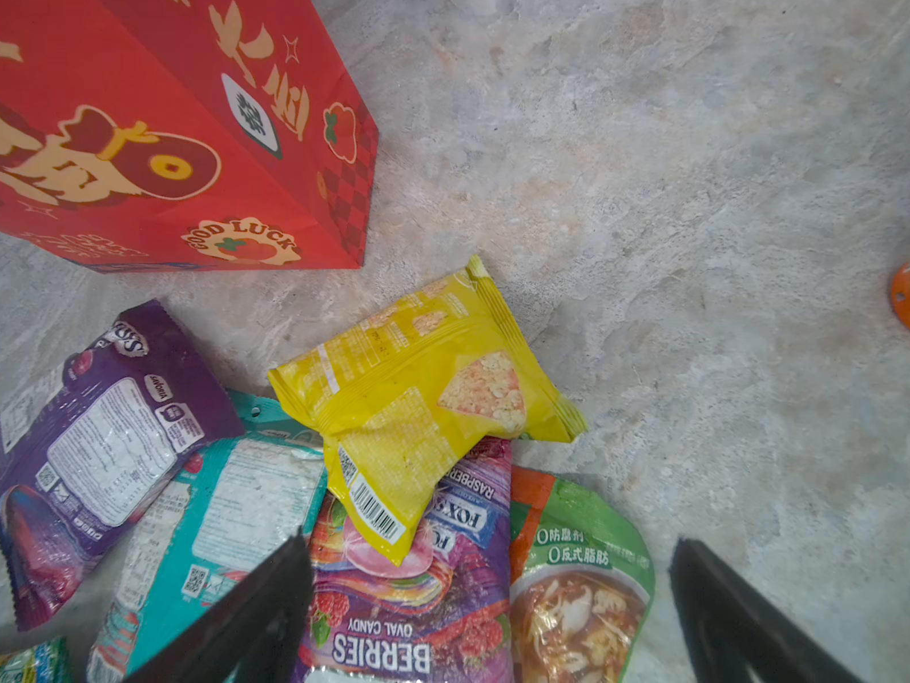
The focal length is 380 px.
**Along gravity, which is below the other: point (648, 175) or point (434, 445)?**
point (648, 175)

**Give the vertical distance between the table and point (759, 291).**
about 0.0 inches

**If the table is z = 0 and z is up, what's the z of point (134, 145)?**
about 5.1 inches

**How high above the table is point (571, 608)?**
about 0.8 inches

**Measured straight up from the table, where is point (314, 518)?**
about 1.2 inches

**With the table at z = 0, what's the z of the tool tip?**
about 5.4 inches

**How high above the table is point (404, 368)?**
about 2.3 inches

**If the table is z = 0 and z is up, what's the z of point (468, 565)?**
about 1.6 inches

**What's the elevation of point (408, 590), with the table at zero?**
about 1.6 inches

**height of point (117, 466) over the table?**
about 1.6 inches

